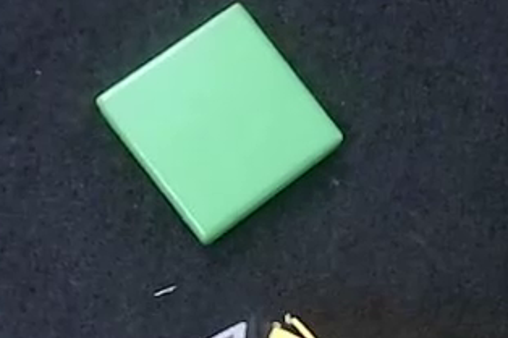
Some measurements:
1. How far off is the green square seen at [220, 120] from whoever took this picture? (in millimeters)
Looking through the camera, the green square seen at [220, 120] is about 144 mm away.
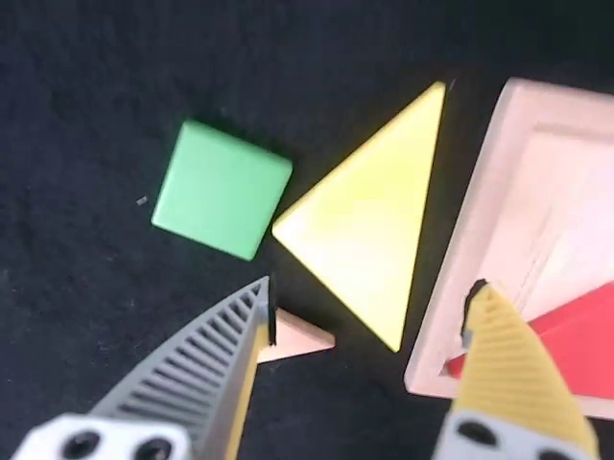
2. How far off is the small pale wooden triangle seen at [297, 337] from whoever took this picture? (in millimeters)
Looking through the camera, the small pale wooden triangle seen at [297, 337] is about 163 mm away.
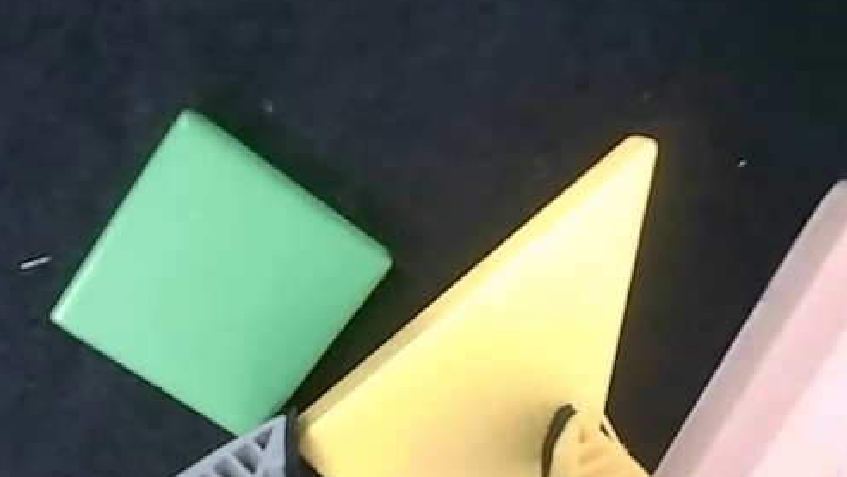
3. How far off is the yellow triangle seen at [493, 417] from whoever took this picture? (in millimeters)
Looking through the camera, the yellow triangle seen at [493, 417] is about 118 mm away.
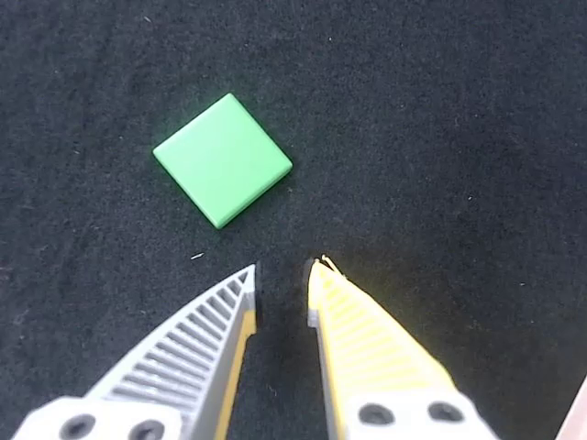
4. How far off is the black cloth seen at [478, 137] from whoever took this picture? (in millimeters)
Looking through the camera, the black cloth seen at [478, 137] is about 158 mm away.
